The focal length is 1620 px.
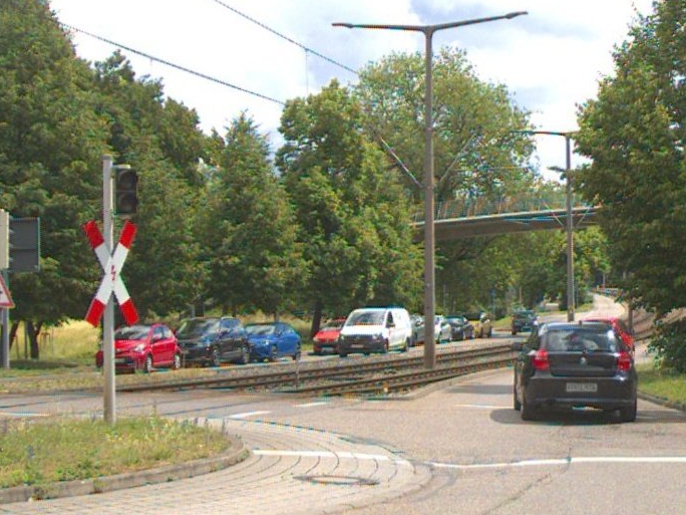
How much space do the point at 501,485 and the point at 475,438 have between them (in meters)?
5.58

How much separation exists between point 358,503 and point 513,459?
5263 mm

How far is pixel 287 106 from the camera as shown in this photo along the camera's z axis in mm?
80614

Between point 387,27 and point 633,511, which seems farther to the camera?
point 387,27

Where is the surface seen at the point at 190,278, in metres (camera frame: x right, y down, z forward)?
(-5.62, 0.75, 60.90)

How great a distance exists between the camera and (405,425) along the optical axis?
23.0m

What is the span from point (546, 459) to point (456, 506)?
16.6 ft

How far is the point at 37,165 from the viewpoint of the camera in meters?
53.0

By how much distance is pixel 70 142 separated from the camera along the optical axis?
50.3 meters

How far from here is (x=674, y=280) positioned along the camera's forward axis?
34620 millimetres

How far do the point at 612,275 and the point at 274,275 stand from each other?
3434cm

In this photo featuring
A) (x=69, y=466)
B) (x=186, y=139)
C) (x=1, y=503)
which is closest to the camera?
(x=1, y=503)

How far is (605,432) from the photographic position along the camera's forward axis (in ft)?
71.2

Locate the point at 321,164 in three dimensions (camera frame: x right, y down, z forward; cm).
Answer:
(-100, -428, 7900)

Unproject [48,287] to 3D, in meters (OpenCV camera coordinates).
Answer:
(-8.72, 0.87, 49.61)

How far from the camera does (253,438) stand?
1946 centimetres

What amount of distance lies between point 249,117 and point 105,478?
57562 mm

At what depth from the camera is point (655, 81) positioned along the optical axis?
3445cm

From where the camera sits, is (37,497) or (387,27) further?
(387,27)

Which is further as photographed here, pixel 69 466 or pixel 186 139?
pixel 186 139

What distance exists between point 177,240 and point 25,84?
10440 mm

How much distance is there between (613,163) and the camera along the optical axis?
34.9 meters

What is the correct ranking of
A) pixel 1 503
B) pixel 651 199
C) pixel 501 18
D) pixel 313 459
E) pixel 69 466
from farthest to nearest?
1. pixel 501 18
2. pixel 651 199
3. pixel 313 459
4. pixel 69 466
5. pixel 1 503
